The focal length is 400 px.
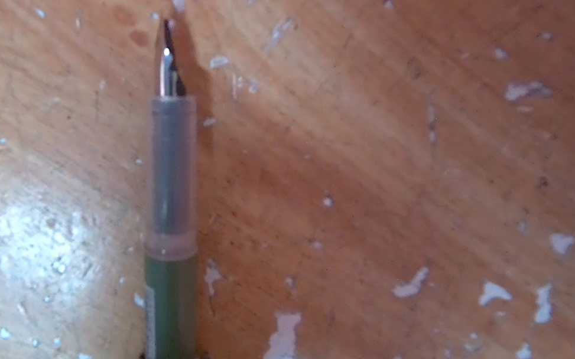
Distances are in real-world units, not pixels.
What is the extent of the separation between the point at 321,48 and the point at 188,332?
0.213 ft

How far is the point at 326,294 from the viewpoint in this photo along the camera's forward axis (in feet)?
0.328

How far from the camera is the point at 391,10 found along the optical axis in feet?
0.291

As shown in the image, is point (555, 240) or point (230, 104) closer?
point (230, 104)

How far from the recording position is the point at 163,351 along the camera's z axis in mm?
87

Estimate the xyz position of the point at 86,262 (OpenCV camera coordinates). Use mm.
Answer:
(-47, 19, 86)

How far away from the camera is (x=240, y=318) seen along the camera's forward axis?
0.318 feet

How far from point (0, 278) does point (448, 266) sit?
0.104m

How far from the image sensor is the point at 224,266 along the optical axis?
0.306 feet

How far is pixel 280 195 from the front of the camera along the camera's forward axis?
0.092 metres

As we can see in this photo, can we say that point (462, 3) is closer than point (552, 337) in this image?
Yes

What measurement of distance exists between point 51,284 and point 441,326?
0.302 ft

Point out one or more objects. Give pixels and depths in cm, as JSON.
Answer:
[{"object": "slim green pen", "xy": [171, 296], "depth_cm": 8.5}, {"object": "metal nib", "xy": [170, 68], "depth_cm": 8.0}]

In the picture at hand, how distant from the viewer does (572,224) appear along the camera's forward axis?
0.108 m

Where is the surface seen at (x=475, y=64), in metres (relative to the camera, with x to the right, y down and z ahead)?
(0.036, -0.022, 0.095)

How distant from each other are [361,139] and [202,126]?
3.4 cm

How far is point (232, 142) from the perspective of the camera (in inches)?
3.44
